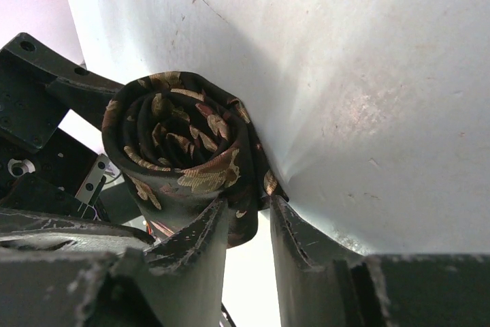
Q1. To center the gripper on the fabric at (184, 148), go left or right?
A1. left

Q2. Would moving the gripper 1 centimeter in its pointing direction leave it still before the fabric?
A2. yes

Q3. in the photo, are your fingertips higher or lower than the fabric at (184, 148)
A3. lower

